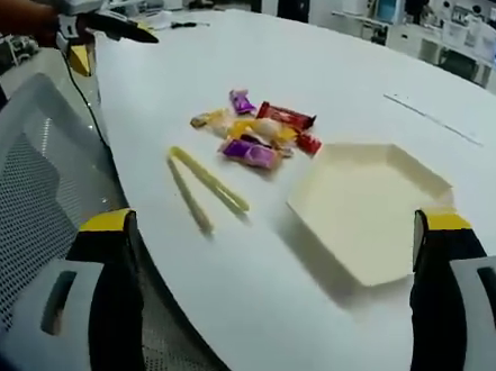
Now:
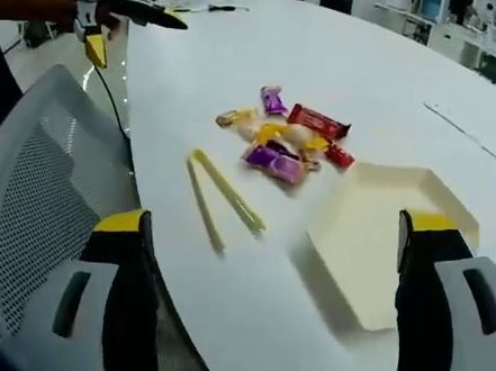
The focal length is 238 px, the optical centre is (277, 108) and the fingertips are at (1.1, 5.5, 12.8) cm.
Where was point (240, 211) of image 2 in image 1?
[223, 198]
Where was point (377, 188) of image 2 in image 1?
[346, 165]
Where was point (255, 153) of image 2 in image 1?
[231, 146]
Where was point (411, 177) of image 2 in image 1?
[376, 152]
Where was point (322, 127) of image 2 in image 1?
[289, 120]
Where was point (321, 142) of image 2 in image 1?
[290, 132]
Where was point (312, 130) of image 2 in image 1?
[280, 123]
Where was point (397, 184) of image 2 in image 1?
[365, 161]
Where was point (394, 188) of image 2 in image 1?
[363, 164]
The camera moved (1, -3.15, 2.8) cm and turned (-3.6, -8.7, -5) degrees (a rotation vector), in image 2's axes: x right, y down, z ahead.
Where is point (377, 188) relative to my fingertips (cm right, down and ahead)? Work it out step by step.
Same point in image 1: (346, 165)
Lens distortion: too large to triangulate
Estimated depth ≈ 27.2 cm
Right of the camera ≈ 12.8 cm
Down from the camera ≈ 10.1 cm
Offset = (right, down, depth) − fingertips = (12.8, 10.1, 27.2) − (1.1, 5.5, 12.8) = (11.7, 4.6, 14.4) cm
Between the fingers? no
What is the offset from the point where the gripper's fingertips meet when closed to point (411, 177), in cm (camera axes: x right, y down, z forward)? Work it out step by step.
Same point in image 1: (376, 152)
Lens distortion: too large to triangulate
Estimated depth ≈ 27.0 cm
Right of the camera ≈ 17.7 cm
Down from the camera ≈ 9.0 cm
Offset = (right, down, depth) − fingertips = (17.7, 9.0, 27.0) − (1.1, 5.5, 12.8) = (16.6, 3.5, 14.2) cm
Between the fingers? no
